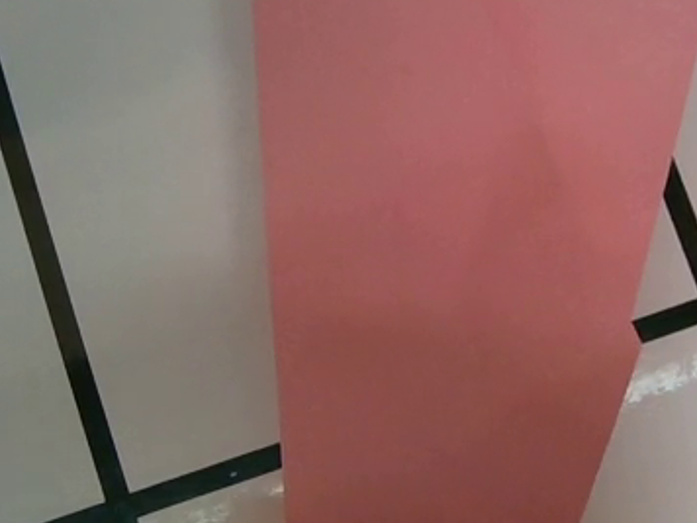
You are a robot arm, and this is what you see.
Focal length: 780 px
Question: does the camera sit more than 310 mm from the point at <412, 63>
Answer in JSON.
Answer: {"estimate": false}

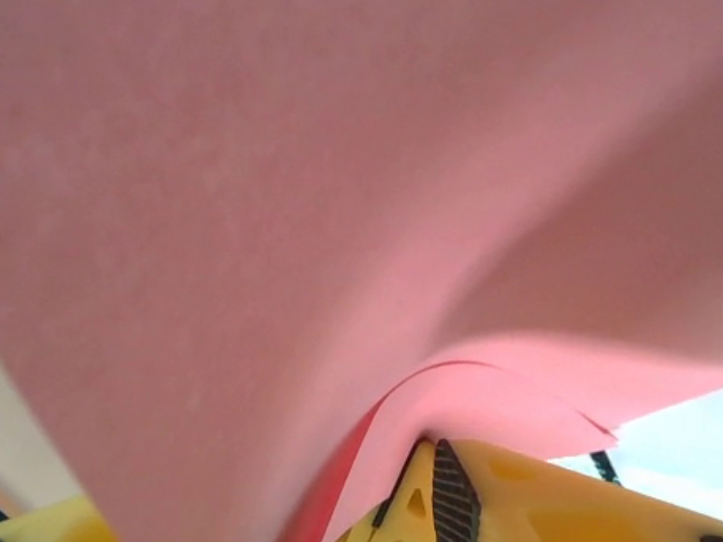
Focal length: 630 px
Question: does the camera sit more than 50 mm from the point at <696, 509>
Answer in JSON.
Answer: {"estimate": true}

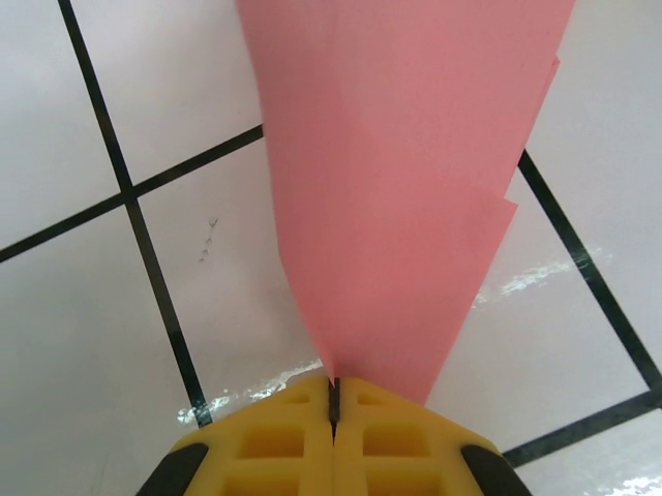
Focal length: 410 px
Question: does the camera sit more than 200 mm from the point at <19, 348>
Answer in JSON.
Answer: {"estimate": false}

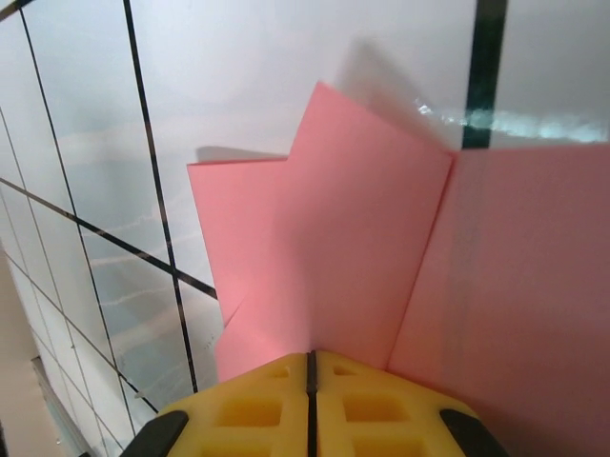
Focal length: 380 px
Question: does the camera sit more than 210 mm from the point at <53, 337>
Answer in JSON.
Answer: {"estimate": true}

